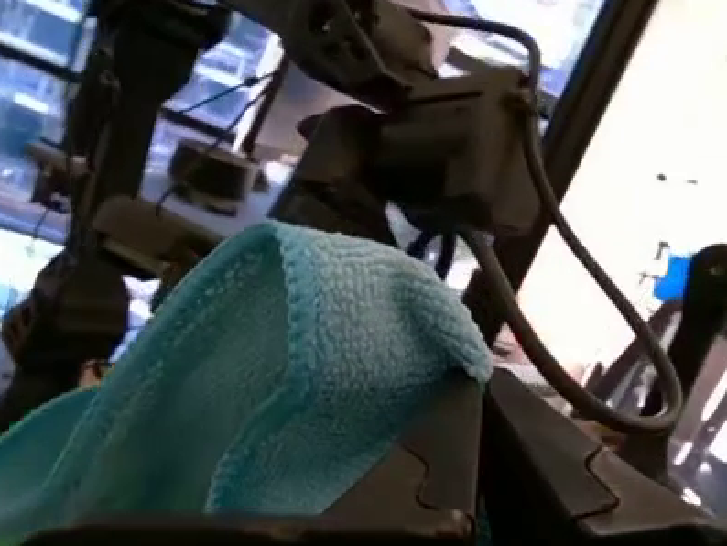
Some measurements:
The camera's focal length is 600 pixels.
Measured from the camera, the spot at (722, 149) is 2.892 meters away.
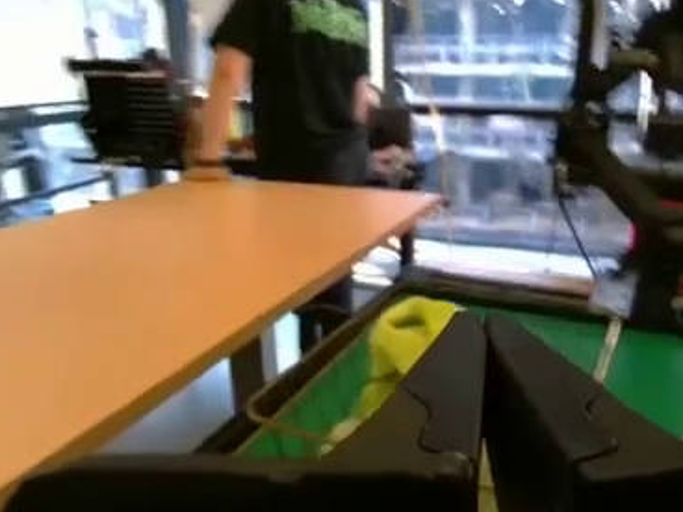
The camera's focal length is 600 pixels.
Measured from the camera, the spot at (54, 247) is 1.205 meters away.
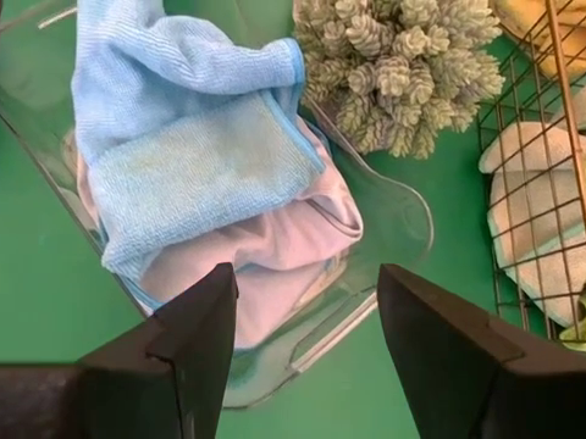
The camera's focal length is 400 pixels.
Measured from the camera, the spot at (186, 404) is 0.061 meters away.
